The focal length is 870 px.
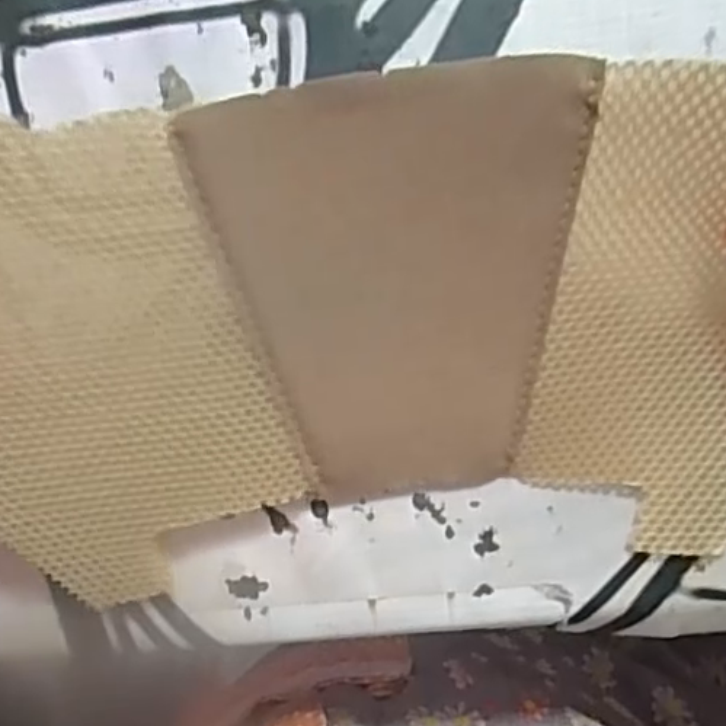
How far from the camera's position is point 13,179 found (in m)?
0.236

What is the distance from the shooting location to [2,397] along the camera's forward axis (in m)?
0.251

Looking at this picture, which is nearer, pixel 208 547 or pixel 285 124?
pixel 285 124

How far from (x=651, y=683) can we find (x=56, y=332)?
354 millimetres

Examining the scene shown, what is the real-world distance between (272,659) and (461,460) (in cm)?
19.4

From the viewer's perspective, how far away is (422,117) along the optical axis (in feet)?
0.839

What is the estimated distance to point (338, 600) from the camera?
0.929 ft

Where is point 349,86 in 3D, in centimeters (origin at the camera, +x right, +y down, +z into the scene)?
(-0.4, -7.2, 25.0)

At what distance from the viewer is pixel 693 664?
18.05 inches

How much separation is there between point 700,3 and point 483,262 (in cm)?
11.6

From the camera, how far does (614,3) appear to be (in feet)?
1.014

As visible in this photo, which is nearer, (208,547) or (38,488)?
(38,488)

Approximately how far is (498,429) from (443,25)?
13.3 cm

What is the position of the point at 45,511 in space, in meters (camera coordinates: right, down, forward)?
(-0.099, 0.046, 0.262)

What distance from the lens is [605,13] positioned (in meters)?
0.309

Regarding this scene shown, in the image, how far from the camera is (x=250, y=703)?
391mm

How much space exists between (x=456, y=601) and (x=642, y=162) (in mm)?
142

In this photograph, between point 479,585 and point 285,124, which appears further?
point 479,585

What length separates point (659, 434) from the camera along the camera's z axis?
285mm

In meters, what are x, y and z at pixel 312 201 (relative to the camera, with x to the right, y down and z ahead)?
(-0.015, -0.044, 0.256)

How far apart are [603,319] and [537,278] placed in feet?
0.082
